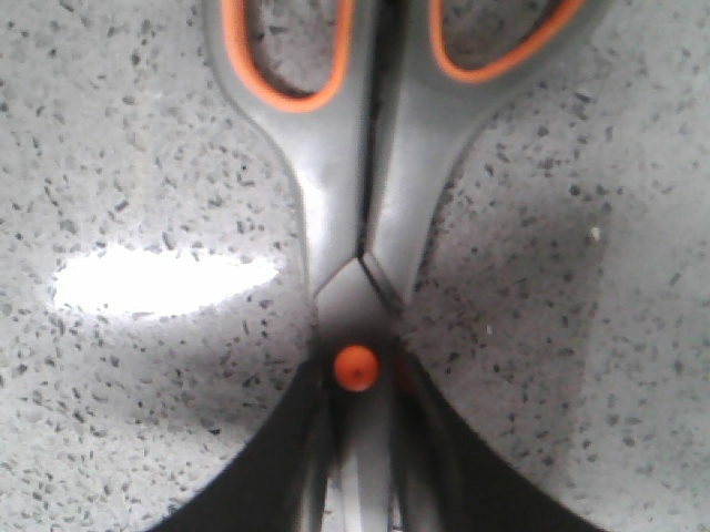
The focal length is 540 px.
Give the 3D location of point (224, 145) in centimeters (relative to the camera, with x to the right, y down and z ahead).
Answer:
(-2.7, -2.3, 11.6)

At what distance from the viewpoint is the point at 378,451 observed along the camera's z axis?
115 mm

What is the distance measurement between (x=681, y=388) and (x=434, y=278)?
64 mm

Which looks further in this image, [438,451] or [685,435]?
[685,435]

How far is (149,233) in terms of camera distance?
0.390 ft

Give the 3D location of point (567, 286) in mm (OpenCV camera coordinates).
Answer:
(48, 7, 123)

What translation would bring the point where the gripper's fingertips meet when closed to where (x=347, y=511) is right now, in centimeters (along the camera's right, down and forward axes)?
(-0.4, 2.4, 0.2)

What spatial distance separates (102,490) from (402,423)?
0.260 ft

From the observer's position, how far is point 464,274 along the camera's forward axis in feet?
0.399

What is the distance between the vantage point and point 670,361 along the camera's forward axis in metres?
0.126

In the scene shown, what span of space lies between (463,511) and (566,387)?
73 millimetres

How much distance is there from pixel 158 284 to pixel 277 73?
5.2 cm

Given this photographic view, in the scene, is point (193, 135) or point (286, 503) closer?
point (286, 503)

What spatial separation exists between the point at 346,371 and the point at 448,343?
0.092 feet

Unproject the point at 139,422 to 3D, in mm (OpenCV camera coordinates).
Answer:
(-49, 39, 127)

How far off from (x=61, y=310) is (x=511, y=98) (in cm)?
10.6

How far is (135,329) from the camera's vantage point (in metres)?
0.123

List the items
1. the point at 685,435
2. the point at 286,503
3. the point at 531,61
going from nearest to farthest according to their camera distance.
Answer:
the point at 286,503 → the point at 531,61 → the point at 685,435

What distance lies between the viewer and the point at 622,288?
12.3cm

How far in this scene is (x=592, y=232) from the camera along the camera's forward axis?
0.121 m

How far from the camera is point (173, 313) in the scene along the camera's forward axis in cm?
12.2

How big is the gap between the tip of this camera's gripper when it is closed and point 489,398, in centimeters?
3.1

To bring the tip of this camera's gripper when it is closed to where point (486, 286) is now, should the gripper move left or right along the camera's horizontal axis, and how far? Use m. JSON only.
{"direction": "right", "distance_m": 0.027}

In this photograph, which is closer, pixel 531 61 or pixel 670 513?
pixel 531 61

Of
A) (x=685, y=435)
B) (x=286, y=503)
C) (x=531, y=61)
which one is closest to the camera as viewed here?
(x=286, y=503)

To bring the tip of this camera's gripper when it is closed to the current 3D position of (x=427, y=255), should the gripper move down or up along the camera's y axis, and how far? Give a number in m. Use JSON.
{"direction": "up", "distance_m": 0.031}

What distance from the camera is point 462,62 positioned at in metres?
0.111
